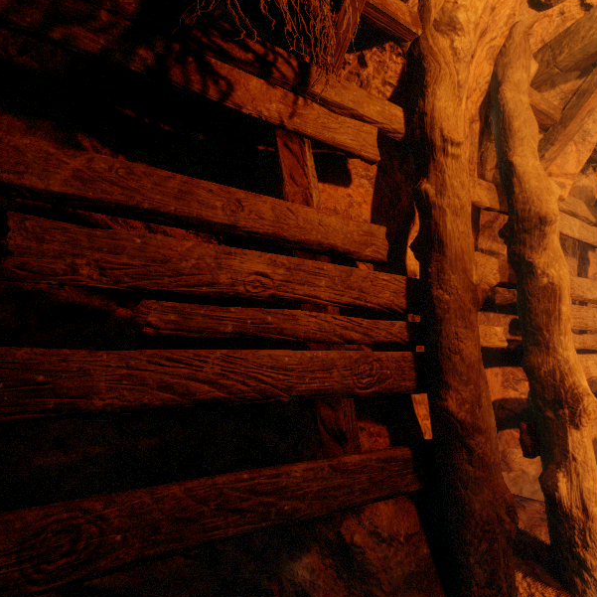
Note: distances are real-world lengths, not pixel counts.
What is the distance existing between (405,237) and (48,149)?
7.49 feet

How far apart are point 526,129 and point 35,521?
3.92m

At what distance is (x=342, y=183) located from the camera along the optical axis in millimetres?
2249

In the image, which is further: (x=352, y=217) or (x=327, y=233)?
(x=352, y=217)

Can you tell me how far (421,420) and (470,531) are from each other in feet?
2.56

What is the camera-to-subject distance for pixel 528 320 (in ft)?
8.03

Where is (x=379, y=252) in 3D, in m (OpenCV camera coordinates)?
(0.51, -0.29, 1.96)

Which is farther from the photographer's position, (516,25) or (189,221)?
(516,25)

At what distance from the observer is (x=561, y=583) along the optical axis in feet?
7.17

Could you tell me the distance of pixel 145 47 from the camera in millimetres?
1497

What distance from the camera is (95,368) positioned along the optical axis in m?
1.23

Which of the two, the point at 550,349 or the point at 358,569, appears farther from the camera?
the point at 550,349

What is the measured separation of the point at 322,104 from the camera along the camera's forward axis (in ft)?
6.56

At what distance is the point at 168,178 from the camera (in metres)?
1.45

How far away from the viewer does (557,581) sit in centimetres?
221

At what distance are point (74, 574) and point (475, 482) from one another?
179 cm

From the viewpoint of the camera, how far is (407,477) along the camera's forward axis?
1.79 m

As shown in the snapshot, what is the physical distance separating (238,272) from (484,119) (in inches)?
121

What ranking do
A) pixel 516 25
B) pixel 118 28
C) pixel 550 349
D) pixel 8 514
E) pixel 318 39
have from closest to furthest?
pixel 8 514, pixel 118 28, pixel 318 39, pixel 550 349, pixel 516 25

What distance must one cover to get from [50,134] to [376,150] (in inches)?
72.6

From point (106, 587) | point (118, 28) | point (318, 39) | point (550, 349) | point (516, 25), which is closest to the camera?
point (118, 28)

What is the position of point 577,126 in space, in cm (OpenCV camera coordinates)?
(275, -169, 302)

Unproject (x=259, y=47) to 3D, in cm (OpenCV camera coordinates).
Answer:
(-22, -145, 180)
